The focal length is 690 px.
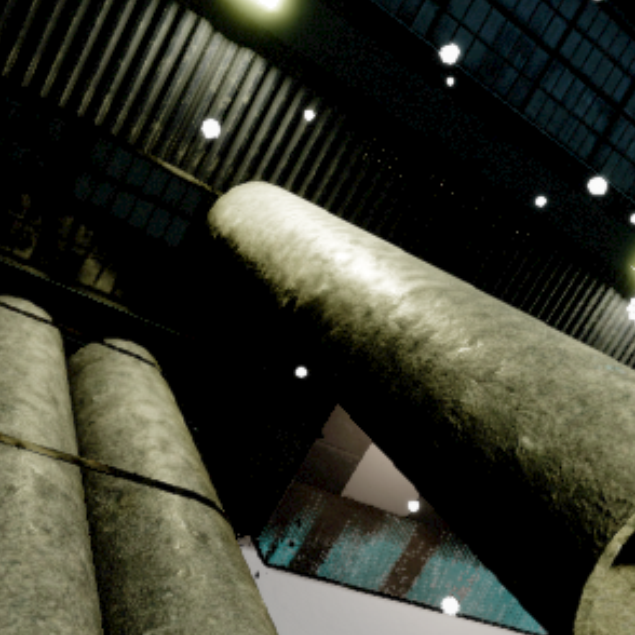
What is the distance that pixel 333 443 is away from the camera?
10.9 metres

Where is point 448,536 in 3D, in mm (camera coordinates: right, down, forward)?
(2283, 3912, 12261)

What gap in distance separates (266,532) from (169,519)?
484 cm

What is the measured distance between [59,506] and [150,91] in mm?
4076

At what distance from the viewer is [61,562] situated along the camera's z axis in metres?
3.12

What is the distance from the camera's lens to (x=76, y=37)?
5.88 meters

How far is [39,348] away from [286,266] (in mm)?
2116

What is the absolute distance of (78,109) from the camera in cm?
607

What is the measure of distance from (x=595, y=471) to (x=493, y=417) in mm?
515

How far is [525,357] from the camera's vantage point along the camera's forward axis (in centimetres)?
302

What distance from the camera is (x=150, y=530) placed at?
396cm

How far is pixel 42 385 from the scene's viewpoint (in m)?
4.76

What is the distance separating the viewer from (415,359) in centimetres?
339

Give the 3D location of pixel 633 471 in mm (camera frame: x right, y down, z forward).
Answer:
(1035, 515, 2327)

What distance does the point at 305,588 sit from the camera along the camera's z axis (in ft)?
26.2

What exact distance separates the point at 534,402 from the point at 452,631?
7.36 m

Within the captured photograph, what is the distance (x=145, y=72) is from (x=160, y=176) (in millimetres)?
956

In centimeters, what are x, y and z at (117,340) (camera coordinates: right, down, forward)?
(-197, 24, 666)
